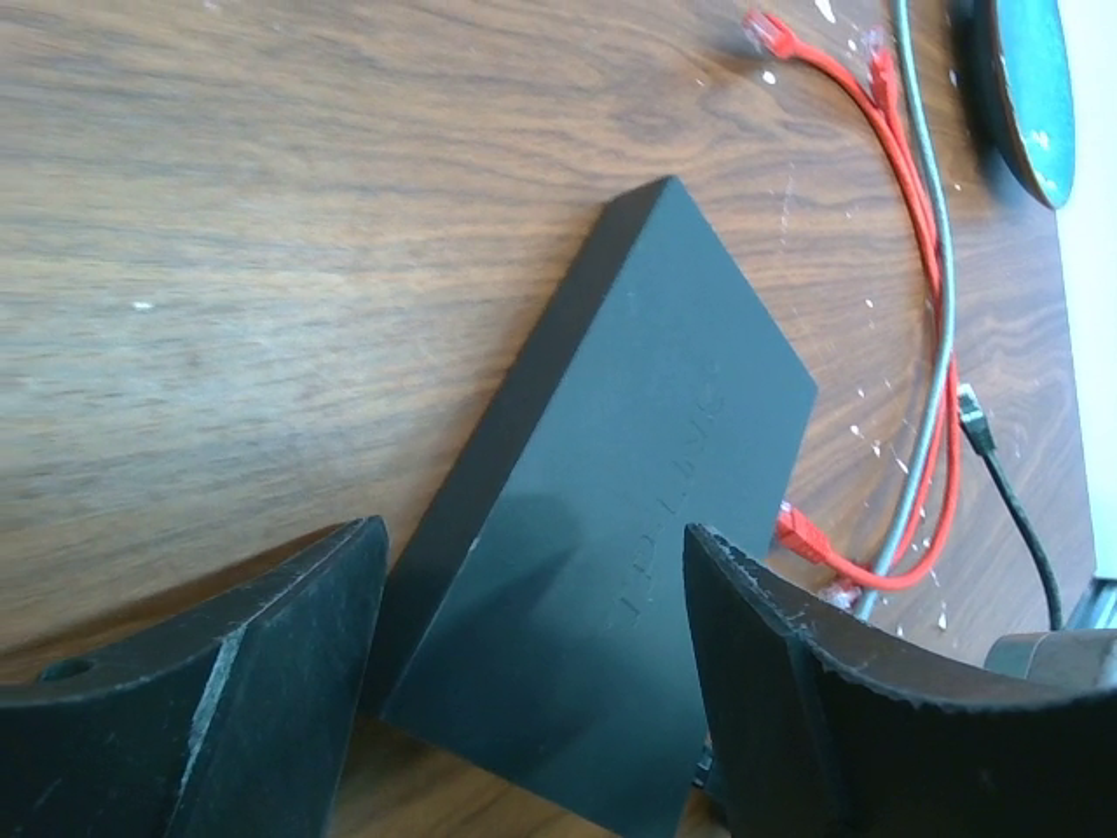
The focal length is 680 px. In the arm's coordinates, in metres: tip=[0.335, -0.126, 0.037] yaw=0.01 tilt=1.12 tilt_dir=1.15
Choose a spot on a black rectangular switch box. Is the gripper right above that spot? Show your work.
Black rectangular switch box: at (650, 411)
Going straight down, the gripper lands at: (522, 536)
Error right in the picture ≈ 0.040 m
Error up in the picture ≈ 0.032 m
Picture right, in the arm's axes = (cos(yaw), sin(yaw)) = (cos(0.01), sin(0.01)) = (1.000, 0.010)
Picture up, in the arm's axes = (-sin(yaw), cos(yaw)) = (-0.010, 1.000)
Move = error right * picture right + error up * picture up = 0.040 * (1.000, 0.010) + 0.032 * (-0.010, 1.000) = (0.040, 0.032) m
New position = tip + move = (0.335, -0.126) + (0.040, 0.032) = (0.375, -0.094) m
Distance to move = sqrt(0.040^2 + 0.032^2) = 0.051 m
Lined up (within 0.02 m)? 0.051 >= 0.02, so no
